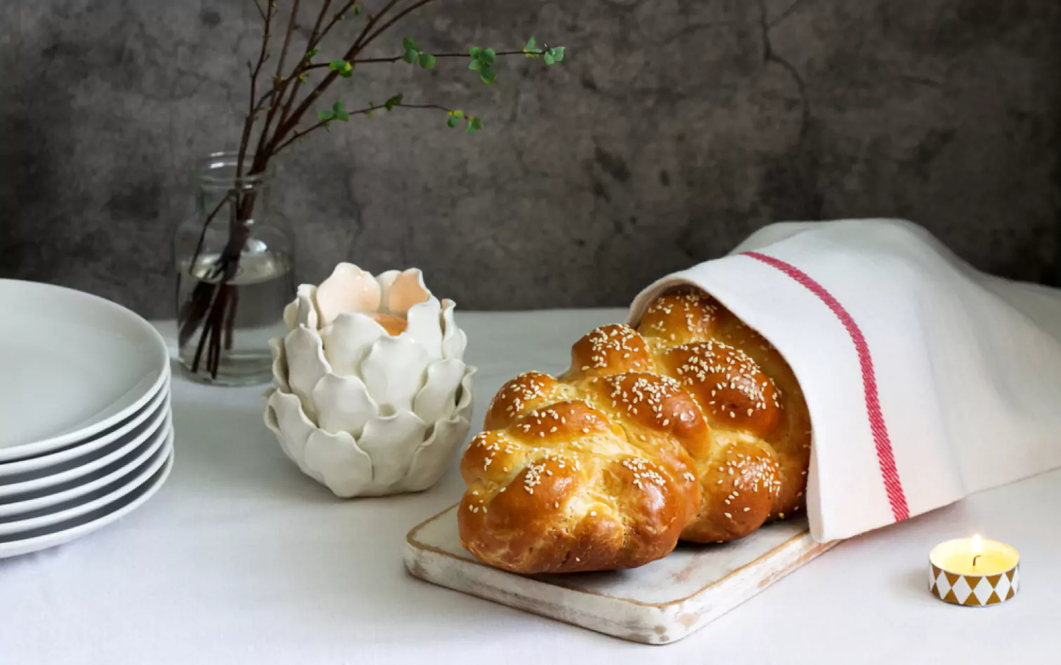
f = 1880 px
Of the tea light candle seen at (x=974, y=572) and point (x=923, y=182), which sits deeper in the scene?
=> Point (x=923, y=182)
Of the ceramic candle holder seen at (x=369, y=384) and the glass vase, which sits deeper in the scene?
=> The glass vase
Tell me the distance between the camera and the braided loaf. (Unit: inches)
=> 33.7 in
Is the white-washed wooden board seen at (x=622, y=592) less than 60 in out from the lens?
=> Yep
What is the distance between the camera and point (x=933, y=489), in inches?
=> 35.7 in
